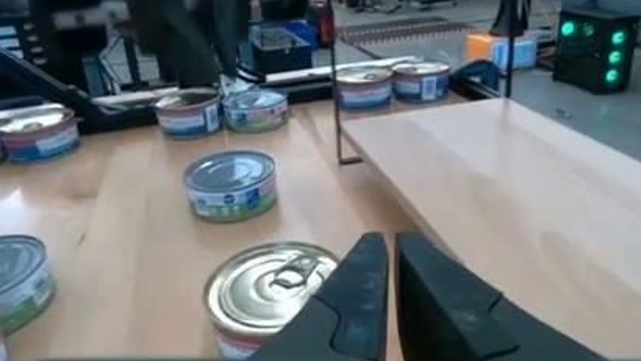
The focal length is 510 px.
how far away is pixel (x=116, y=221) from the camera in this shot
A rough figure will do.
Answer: 47 cm
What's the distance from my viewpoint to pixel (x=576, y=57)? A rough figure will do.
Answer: 333 cm
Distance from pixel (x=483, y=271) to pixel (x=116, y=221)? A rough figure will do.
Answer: 33 cm
